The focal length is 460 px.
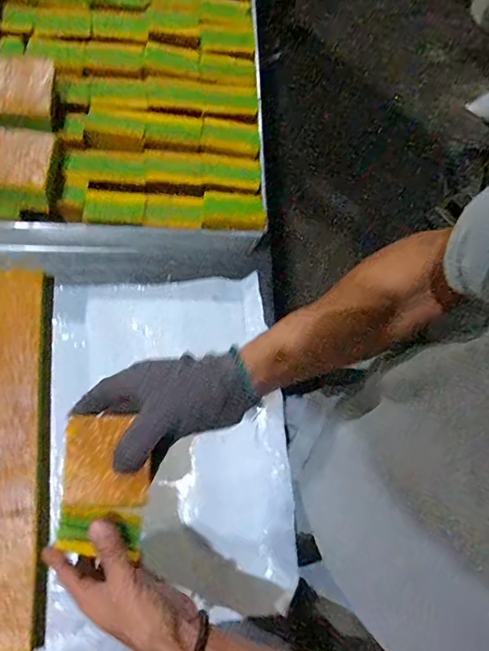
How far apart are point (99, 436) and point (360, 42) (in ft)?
1.44

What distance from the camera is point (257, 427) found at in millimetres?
559

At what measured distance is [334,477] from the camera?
41.9 cm

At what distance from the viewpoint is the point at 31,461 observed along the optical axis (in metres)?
0.48

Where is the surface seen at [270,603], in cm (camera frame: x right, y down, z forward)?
(2.7, 31.3, 51.1)

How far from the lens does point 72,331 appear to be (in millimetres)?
559

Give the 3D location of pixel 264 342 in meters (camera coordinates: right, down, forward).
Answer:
(0.014, 0.016, 0.398)

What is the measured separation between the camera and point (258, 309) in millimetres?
606

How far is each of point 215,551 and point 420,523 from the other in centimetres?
31.7

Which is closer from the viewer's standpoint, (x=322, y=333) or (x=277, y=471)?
(x=322, y=333)

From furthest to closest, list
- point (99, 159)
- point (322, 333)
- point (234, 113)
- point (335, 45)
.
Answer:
point (234, 113) > point (99, 159) > point (335, 45) > point (322, 333)

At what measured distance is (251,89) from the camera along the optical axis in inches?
24.55

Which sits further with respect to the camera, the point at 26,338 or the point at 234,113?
the point at 234,113

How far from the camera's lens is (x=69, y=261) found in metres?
0.59

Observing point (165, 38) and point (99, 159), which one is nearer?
point (99, 159)

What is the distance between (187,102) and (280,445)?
44.7 cm

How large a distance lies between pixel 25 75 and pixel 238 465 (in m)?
0.53

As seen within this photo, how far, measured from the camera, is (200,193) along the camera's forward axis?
1.873ft

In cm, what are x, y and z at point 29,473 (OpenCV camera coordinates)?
(-23.6, 16.3, 47.2)

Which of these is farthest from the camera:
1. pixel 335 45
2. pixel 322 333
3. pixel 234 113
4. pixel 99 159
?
pixel 234 113

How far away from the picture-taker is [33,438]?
0.48 meters

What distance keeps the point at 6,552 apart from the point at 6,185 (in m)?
0.40

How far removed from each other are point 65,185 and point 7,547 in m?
0.41
